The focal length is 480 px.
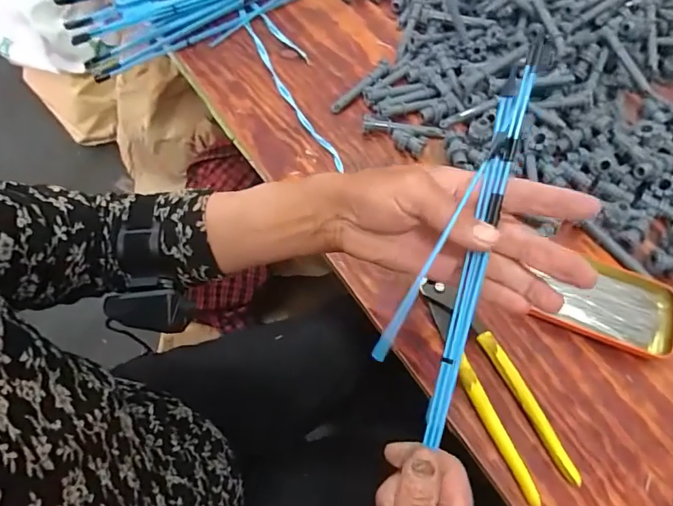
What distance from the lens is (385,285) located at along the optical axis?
1.535 feet

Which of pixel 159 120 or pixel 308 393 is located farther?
pixel 159 120

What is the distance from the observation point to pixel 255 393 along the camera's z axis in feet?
2.12

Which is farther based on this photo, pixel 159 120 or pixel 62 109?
pixel 62 109

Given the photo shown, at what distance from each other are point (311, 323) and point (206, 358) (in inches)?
5.72

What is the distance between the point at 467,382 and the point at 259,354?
31.6 cm

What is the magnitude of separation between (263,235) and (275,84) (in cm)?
30.5

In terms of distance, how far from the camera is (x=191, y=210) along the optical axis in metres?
0.38

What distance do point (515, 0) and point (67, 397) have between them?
624 mm

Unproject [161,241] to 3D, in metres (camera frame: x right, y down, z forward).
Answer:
(-0.134, -0.009, 0.375)

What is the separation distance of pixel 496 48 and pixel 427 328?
369 mm

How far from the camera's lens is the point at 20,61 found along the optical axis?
150.3 centimetres

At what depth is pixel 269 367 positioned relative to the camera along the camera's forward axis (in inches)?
25.38

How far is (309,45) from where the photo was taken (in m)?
0.64

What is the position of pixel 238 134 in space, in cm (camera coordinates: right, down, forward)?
(-11.4, -13.8, 57.1)

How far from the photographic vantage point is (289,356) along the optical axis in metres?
0.64

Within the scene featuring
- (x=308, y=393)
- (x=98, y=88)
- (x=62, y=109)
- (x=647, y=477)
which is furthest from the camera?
(x=62, y=109)

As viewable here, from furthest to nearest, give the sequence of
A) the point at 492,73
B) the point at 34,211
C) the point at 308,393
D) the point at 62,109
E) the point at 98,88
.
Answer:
the point at 62,109, the point at 98,88, the point at 308,393, the point at 492,73, the point at 34,211

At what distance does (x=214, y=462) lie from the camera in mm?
489

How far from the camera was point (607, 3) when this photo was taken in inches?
23.61

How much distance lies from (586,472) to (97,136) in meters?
1.61

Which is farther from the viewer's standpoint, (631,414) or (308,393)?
(308,393)

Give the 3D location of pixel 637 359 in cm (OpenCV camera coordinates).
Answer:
(27.4, 9.7, 43.1)
